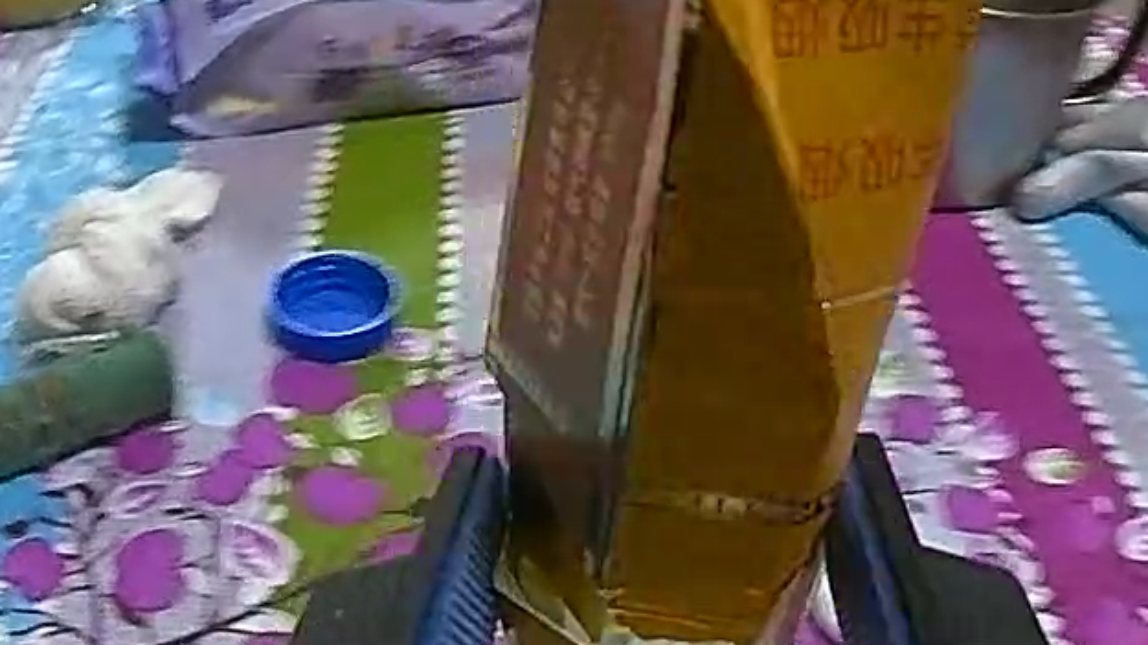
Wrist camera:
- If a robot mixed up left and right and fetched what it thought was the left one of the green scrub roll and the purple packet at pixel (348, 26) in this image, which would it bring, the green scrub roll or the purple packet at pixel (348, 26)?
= the purple packet
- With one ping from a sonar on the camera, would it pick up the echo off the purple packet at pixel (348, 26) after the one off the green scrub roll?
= yes
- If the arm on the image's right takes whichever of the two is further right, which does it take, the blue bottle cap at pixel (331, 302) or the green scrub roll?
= the blue bottle cap
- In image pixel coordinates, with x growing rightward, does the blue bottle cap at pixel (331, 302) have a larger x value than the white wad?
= yes
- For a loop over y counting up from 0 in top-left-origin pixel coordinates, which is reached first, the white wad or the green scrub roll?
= the white wad
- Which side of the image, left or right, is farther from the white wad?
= right
